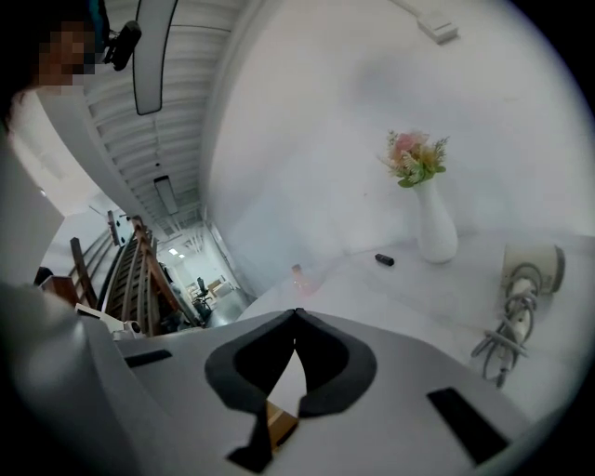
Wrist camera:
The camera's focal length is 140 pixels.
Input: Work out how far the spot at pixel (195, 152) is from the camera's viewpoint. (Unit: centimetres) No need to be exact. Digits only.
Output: 155
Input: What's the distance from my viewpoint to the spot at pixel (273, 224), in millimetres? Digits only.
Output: 992
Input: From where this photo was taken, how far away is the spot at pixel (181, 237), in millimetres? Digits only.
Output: 3374
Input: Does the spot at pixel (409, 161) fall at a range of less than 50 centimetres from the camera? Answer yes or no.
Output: Yes.
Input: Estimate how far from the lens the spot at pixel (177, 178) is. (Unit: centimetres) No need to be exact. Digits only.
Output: 178
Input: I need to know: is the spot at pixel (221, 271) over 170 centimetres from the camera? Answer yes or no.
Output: Yes.
